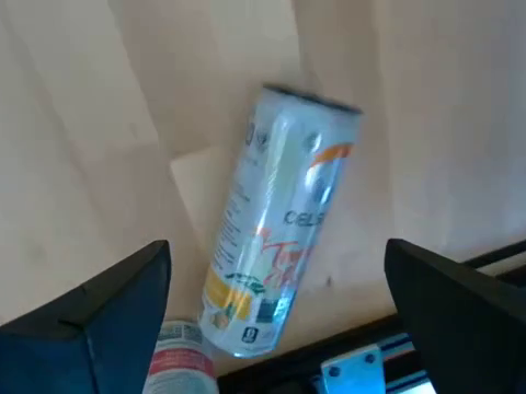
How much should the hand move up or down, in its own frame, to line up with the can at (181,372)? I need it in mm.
Down: 115 mm.
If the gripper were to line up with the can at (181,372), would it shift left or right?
Left.
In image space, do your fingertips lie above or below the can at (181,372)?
Above.
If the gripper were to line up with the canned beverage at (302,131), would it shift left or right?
Right.
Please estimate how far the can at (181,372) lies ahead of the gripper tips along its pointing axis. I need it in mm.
Approx. 63 mm.
